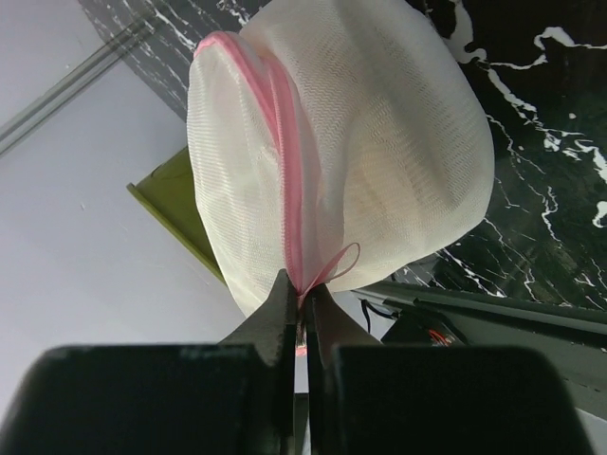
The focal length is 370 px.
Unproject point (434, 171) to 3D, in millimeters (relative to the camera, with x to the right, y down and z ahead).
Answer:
(50, -24, 146)

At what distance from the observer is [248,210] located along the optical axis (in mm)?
150

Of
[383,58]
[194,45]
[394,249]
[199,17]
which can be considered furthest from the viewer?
[194,45]

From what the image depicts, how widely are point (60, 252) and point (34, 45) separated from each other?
0.390 metres

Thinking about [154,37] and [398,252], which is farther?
[154,37]

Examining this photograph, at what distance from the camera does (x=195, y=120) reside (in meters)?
0.156

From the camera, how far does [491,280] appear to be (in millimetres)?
305

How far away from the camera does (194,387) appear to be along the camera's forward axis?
0.105 ft

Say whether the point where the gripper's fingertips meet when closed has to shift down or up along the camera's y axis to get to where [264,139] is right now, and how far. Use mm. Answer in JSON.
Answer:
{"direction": "up", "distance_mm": 52}

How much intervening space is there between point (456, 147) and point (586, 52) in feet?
0.164

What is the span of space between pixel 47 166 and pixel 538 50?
2.915 ft

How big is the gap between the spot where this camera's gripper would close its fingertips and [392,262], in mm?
43

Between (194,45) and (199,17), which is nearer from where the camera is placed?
(199,17)

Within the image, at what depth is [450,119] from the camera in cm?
14.5

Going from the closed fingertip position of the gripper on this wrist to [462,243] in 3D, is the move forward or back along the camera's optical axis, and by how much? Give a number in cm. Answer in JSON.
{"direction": "forward", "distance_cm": 14.3}

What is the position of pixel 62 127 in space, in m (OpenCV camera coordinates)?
(-0.516, -0.219, 0.773)

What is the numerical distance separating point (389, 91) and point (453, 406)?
12.4 centimetres

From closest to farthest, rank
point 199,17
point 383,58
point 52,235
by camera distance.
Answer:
point 383,58, point 199,17, point 52,235

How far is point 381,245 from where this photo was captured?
0.513 feet

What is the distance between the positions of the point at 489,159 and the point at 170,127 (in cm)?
78.6

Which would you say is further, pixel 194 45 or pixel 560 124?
pixel 194 45

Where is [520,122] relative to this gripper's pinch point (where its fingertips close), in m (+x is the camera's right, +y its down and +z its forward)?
(0.098, -0.069, 0.017)

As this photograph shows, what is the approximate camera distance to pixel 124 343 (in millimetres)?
776

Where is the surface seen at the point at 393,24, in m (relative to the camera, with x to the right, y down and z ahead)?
(0.033, -0.079, 0.139)

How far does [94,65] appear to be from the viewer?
77.8 centimetres

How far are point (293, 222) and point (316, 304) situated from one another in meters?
0.026

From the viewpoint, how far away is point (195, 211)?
21.85 inches
